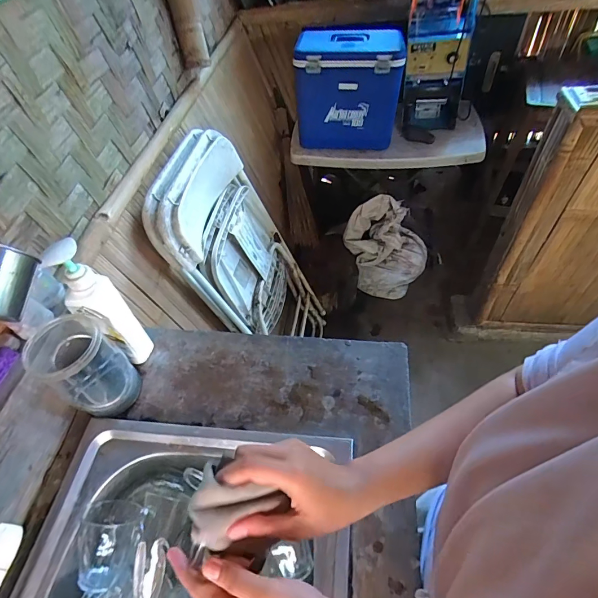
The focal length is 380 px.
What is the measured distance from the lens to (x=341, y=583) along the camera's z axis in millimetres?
433

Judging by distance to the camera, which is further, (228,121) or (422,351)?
(422,351)

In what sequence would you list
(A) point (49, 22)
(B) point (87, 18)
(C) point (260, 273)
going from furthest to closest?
(C) point (260, 273)
(B) point (87, 18)
(A) point (49, 22)

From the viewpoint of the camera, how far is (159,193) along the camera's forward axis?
2.788 ft

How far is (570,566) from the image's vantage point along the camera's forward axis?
0.163 m

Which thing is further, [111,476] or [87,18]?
[87,18]

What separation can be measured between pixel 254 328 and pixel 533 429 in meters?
0.929

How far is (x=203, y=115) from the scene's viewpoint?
47.26 inches

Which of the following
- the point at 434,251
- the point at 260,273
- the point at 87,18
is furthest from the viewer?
the point at 434,251

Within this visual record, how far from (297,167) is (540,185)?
0.897 meters

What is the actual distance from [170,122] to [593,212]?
121.2cm

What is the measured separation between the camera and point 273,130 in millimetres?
1684

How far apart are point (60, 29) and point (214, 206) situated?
1.509 feet

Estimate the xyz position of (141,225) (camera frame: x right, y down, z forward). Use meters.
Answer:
(-0.359, -0.168, 0.858)

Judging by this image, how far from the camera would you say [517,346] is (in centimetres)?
151.7

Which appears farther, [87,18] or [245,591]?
[87,18]

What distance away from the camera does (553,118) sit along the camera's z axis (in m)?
0.941

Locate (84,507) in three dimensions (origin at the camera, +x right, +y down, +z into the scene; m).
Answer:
(-0.295, 0.287, 0.518)

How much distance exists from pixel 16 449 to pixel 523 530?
59.0cm

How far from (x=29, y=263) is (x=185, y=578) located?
309mm

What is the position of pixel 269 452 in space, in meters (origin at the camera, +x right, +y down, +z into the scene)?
(-0.025, 0.132, 0.324)

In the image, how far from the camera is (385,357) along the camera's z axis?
607 mm

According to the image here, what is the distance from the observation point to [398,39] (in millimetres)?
1226
